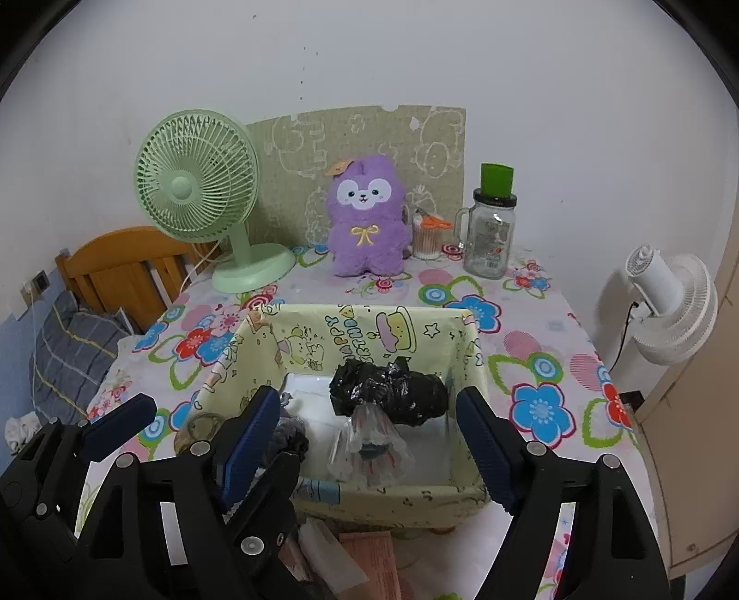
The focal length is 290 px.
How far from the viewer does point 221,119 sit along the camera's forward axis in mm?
273

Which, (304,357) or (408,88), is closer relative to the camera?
(304,357)

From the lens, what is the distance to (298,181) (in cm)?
51.7

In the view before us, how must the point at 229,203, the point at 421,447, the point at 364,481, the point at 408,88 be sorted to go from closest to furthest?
1. the point at 364,481
2. the point at 421,447
3. the point at 229,203
4. the point at 408,88

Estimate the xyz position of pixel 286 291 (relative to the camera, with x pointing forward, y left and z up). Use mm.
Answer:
(457, 134, 41)

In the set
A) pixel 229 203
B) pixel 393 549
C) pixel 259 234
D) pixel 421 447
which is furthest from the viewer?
pixel 259 234

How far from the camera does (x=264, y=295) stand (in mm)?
454

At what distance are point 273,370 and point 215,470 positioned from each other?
20.9 centimetres

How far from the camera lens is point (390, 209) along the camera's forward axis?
0.440m

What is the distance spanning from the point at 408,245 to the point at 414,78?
320mm

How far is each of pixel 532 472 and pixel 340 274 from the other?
437 millimetres

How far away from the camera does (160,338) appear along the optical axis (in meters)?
0.380

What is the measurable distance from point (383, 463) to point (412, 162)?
1.666ft

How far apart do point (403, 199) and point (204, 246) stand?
460mm

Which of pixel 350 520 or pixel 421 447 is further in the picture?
pixel 421 447

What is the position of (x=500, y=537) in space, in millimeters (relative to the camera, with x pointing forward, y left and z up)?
(156, -106, -175)

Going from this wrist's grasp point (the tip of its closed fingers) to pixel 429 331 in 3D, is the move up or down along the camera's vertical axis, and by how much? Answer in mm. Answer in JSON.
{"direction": "up", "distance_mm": 23}

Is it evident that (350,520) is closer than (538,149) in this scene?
Yes

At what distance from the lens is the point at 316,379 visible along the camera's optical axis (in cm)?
28.8

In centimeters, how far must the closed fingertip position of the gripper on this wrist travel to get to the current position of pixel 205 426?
12.6

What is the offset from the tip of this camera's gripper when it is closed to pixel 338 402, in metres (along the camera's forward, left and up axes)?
(0.103, 0.026, -0.036)

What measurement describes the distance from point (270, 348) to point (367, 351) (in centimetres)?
9.3

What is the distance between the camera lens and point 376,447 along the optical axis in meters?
0.132

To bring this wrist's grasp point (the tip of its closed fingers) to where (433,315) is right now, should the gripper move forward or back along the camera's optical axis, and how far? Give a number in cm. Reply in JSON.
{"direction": "forward", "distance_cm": 10.0}

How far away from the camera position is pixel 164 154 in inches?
10.90

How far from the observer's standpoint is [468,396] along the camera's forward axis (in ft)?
0.343

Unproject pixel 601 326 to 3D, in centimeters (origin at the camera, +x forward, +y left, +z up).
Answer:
(64.0, -70.0, -3.0)
